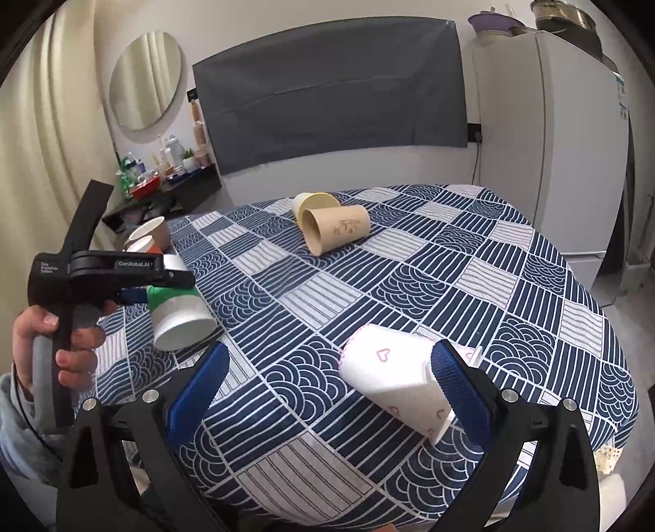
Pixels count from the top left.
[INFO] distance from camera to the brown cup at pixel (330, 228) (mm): 336
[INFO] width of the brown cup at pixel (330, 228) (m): 0.057
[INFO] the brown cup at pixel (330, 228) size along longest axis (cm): 10.5
